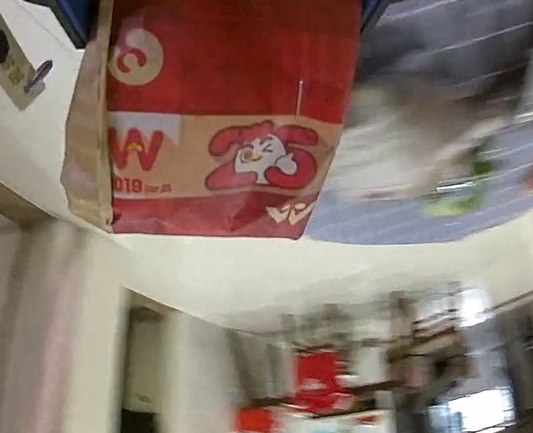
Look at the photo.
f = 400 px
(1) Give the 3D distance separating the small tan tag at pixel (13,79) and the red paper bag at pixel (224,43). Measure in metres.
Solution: Roughly 0.13 meters in a straight line.
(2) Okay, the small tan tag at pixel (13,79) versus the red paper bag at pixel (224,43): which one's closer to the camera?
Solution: The red paper bag is closer.
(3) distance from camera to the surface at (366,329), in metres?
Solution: Somewhere near 3.67 meters.
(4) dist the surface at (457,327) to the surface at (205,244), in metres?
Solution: Straight line: 2.03 meters.
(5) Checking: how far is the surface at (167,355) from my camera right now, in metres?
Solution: It's 2.71 meters away.
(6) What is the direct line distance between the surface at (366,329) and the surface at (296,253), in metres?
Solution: Around 2.00 meters, point to point.
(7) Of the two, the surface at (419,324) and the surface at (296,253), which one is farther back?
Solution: It would be the surface at (419,324).
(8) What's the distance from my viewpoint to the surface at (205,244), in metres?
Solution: 1.94 meters or so.
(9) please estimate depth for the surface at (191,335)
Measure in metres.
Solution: 2.85 meters, roughly.
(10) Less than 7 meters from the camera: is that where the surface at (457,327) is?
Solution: yep
